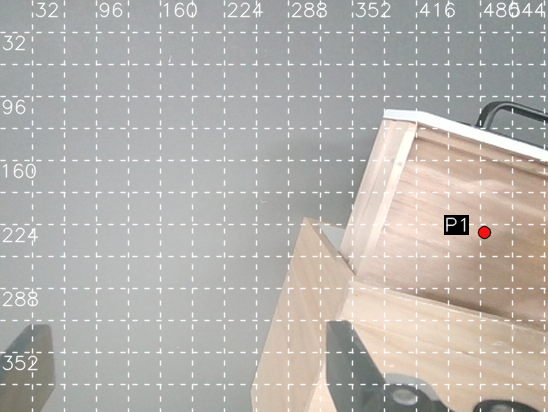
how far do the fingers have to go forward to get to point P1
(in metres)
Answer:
0.305
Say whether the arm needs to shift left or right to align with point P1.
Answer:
right
